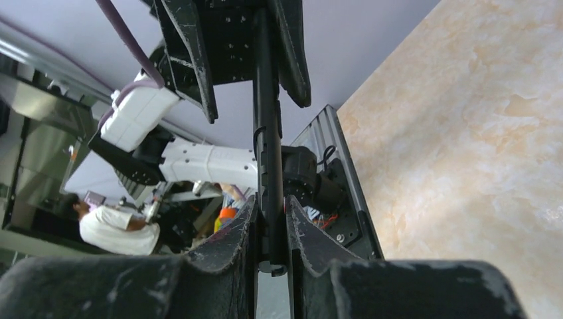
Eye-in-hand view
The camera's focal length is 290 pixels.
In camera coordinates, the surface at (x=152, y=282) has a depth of 3.2 centimeters.
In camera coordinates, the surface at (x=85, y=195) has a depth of 319.7 centimeters.
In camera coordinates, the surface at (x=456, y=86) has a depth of 43.3 centimeters.
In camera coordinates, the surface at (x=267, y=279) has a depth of 62.0 centimeters.
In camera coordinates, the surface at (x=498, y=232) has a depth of 30.0 centimeters.
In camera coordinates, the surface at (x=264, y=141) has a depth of 13.6 centimeters.
